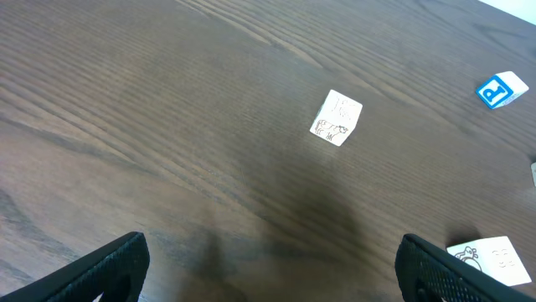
<question>fingertip offset to the blue-lettered block @ <505, 86> in gripper frame in millimetres? Return JSON. Use signs: + is right and down and forward.</question>
<answer>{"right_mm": 262, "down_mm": -5, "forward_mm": 231}</answer>
<question>How much do the fingers need to go left or right to get in line with the white block @ <336, 121> in millimetres? Return JSON. Use signs: + is right.</question>
<answer>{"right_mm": 53}</answer>
<question>How far in front of the tool tip does the white block @ <336, 121> sit along the gripper's pointing direction, ignoring sideways offset in millimetres? Return JSON.</question>
<answer>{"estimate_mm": 135}</answer>
